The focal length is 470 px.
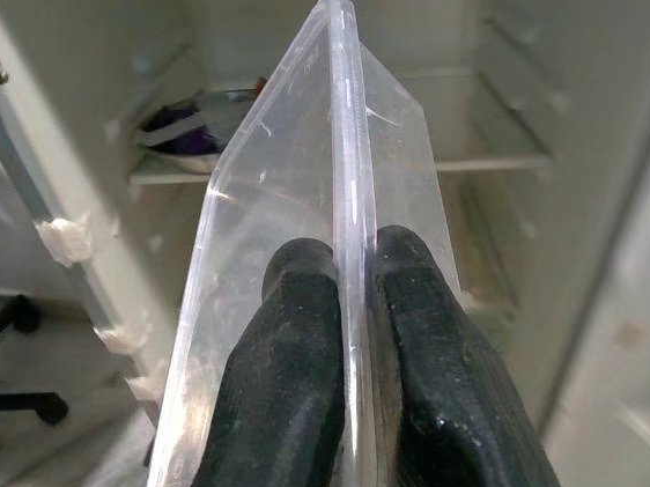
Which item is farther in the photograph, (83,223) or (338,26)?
(83,223)

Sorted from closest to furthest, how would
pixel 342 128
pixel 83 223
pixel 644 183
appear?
pixel 342 128, pixel 644 183, pixel 83 223

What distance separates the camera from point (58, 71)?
0.339 metres

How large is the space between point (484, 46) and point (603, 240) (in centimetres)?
30.4

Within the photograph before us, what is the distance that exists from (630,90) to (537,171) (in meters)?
0.134

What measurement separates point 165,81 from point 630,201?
1.465 feet

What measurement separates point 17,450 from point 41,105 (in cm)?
85.2

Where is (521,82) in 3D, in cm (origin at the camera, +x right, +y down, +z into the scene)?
(18.9, -15.5, 45.0)

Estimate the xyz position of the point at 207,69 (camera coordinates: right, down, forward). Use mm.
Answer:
(-158, -233, 615)

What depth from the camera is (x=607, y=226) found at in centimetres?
33.9

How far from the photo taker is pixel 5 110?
297 millimetres

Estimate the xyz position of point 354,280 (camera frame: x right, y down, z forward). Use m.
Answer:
(0.005, 0.006, 0.082)

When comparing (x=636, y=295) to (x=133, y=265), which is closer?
(x=636, y=295)

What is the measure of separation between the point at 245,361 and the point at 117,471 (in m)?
0.962

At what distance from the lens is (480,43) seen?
0.558 m

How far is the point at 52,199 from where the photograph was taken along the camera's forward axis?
343 millimetres

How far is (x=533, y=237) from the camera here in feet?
1.490

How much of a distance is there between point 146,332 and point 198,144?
0.196 metres

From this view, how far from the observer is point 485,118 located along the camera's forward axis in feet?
1.831

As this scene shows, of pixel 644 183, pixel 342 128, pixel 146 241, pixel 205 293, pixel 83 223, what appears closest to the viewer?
pixel 342 128

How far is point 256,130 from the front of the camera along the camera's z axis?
0.581ft

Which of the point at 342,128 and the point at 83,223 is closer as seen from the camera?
the point at 342,128

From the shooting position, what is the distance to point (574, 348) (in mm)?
395
